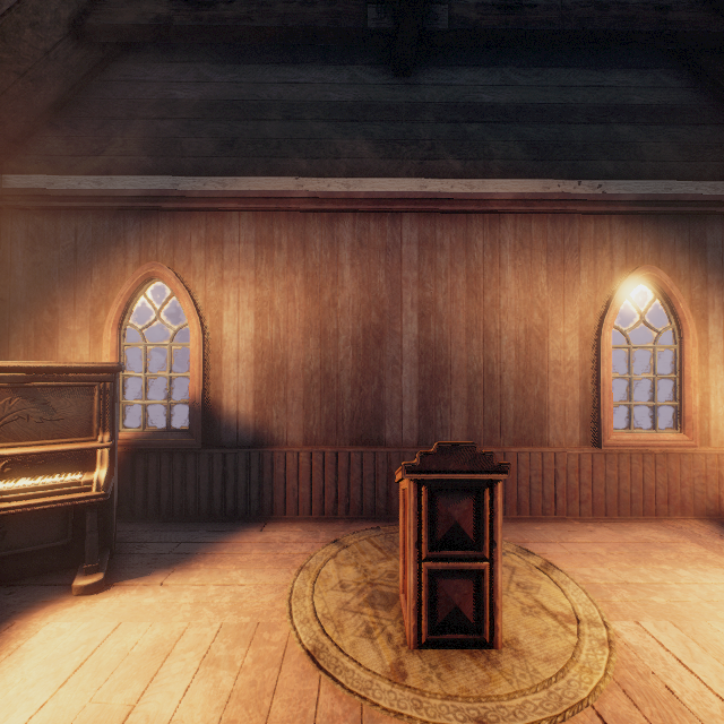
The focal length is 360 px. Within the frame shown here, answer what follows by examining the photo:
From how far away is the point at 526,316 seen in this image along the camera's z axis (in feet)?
14.7

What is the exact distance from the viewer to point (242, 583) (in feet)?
10.0

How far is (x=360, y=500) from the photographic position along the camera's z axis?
4.37 metres

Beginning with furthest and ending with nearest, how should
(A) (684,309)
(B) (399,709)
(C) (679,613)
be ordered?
(A) (684,309) > (C) (679,613) > (B) (399,709)

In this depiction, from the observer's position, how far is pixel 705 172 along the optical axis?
4.57 metres

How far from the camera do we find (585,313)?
4484 millimetres

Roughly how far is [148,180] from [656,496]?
23.8ft

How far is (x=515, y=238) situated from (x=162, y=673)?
5.15 meters

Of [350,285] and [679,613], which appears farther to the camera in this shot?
[350,285]

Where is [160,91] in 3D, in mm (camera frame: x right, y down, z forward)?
(-2525, -3388, 4527)

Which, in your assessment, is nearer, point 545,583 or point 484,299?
point 545,583

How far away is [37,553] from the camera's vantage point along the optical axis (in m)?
3.17

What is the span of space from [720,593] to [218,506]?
4847 mm

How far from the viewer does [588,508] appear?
4.39 m

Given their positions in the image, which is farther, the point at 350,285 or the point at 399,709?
the point at 350,285

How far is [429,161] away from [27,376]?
4784 millimetres

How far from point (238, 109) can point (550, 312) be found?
465cm

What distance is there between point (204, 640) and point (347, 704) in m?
1.07

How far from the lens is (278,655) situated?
2289 millimetres

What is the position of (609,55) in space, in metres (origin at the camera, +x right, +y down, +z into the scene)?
(3.14, -3.88, 4.59)

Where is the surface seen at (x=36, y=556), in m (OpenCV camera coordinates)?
(-2.84, 1.70, 3.17)

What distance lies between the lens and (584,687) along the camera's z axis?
2051 mm

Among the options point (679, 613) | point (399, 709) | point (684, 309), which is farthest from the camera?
point (684, 309)
